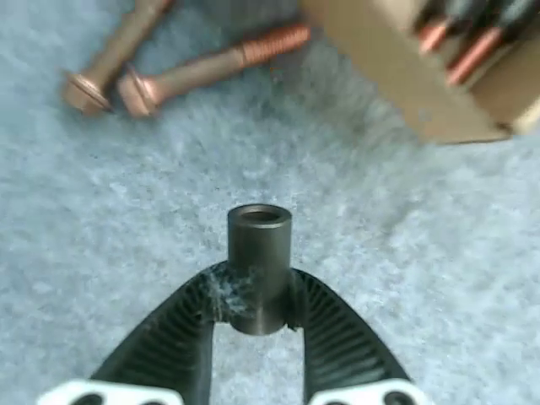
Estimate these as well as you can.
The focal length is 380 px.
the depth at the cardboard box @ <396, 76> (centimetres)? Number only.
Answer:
13.6
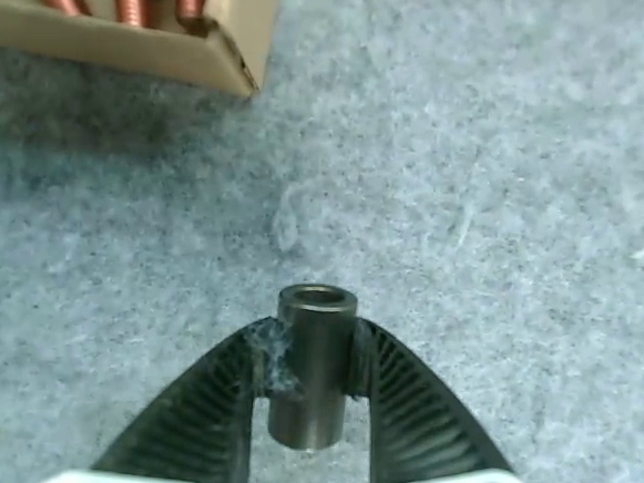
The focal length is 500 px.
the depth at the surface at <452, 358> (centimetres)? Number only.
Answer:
15.5
